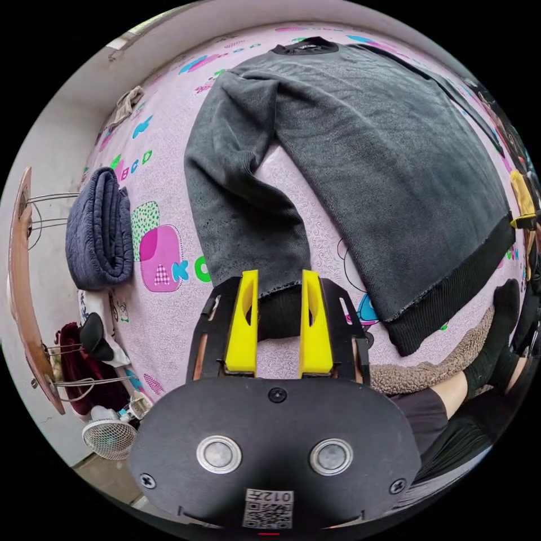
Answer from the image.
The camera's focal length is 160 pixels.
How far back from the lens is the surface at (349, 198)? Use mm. The depth is 204mm.
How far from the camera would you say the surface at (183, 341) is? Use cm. Approximately 31.4cm.
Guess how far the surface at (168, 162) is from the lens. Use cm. I'd estimate 27.4cm.
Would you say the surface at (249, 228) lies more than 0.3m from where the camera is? nope
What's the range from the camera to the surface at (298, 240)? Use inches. Depth: 9.0in.
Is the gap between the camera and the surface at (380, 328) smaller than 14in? yep
